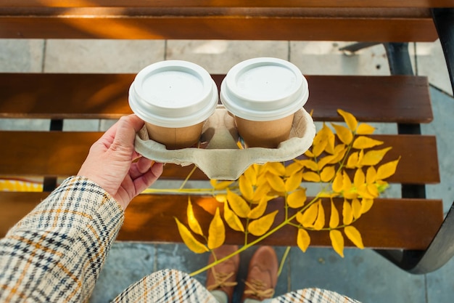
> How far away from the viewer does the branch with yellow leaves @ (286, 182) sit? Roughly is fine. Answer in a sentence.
The branch with yellow leaves @ (286, 182) appears at a camera distance of 0.95 meters.
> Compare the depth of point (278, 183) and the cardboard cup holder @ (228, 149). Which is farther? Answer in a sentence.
Of the pair point (278, 183) and the cardboard cup holder @ (228, 149), the one farther out is point (278, 183).
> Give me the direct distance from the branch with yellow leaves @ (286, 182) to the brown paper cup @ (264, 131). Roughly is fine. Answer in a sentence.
From the branch with yellow leaves @ (286, 182) to the brown paper cup @ (264, 131) it is 0.24 meters.
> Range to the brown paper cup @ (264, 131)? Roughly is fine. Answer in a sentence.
Along the camera's viewing axis, the brown paper cup @ (264, 131) is 0.72 meters out.
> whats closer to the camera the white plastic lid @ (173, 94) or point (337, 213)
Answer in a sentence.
Between the white plastic lid @ (173, 94) and point (337, 213), the one that comes first in depth is the white plastic lid @ (173, 94).
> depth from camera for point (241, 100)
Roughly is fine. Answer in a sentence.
The photo places point (241, 100) at a depth of 0.67 meters.
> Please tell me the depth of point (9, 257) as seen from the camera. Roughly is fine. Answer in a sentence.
The scene depth at point (9, 257) is 0.69 meters.
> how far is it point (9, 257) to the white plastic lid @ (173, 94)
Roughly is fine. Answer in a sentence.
The vector from point (9, 257) to the white plastic lid @ (173, 94) has a length of 0.25 meters.
